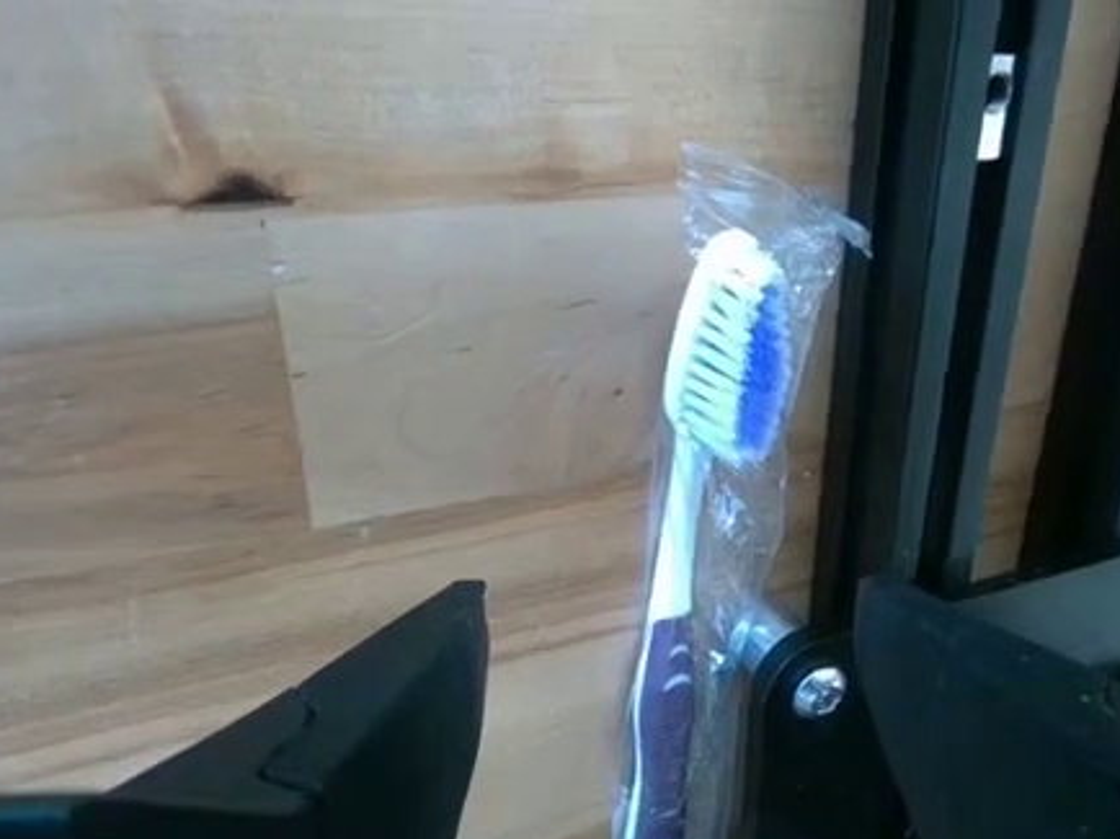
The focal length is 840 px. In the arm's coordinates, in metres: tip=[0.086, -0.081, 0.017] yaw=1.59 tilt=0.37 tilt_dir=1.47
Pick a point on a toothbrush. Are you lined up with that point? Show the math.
Toothbrush: pixel (731, 339)
Spot straight below the gripper: (622, 528)
Offset right in the image ≈ 0.013 m
Offset up in the image ≈ 0.031 m
Image right, in the arm's axes = (cos(yaw), sin(yaw)) = (cos(1.59), sin(1.59)) = (-0.019, 1.000)
Image up, in the arm's axes = (-sin(yaw), cos(yaw)) = (-1.000, -0.019)
Move = offset right · image right + offset up · image up = 0.013 · (-0.019, 1.000) + 0.031 · (-1.000, -0.019) = (-0.031, 0.012) m
Target = tip + move = (0.086, -0.081) + (-0.031, 0.012) = (0.055, -0.069) m
Length of the move = √((-0.031)² + 0.012²) = 0.033 m
Lined up (within 0.02 m)? 0.033 ≥ 0.02, so no
